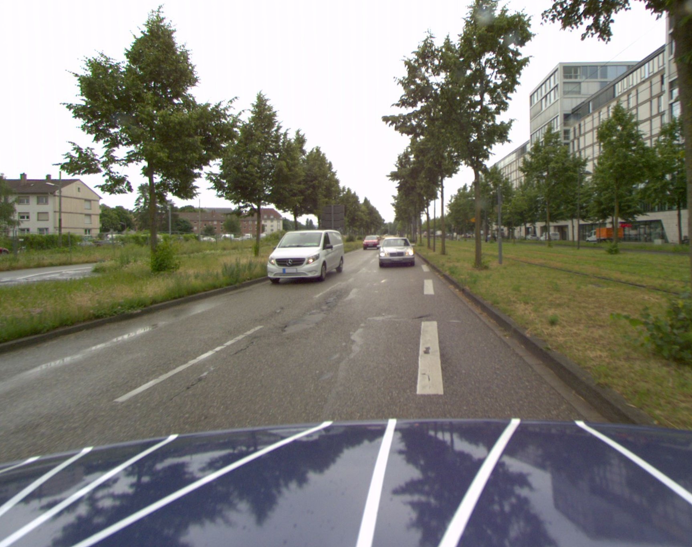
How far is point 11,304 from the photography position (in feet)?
29.4

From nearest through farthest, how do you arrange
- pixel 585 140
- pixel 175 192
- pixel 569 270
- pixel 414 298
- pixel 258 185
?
pixel 414 298
pixel 569 270
pixel 175 192
pixel 258 185
pixel 585 140

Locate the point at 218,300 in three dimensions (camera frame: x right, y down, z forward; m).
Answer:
(-3.48, 0.70, 10.99)

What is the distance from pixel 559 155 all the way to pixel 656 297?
26303mm

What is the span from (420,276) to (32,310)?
11513mm

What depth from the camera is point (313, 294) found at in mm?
11082

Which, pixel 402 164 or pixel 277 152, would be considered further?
pixel 402 164

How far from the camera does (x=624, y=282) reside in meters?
10.6

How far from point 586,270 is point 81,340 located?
1635cm

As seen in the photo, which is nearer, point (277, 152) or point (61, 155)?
point (61, 155)

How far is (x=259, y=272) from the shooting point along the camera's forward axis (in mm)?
14812

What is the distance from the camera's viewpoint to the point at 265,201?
24363 millimetres

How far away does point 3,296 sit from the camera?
33.2 ft

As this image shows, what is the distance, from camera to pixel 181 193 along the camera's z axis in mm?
16006

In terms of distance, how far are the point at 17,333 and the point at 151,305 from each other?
266 centimetres

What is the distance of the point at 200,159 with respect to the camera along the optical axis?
45.0 feet

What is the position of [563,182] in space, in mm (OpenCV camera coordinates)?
(18617, -7669, 28201)

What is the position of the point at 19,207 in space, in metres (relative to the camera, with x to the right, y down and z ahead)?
(-55.32, -11.81, 70.14)

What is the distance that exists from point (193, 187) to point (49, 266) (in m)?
10.8

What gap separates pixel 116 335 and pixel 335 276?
8901 mm

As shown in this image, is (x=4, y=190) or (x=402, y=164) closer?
(x=402, y=164)

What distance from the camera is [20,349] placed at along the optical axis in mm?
6313

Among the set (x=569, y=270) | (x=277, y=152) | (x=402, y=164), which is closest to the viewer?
(x=569, y=270)
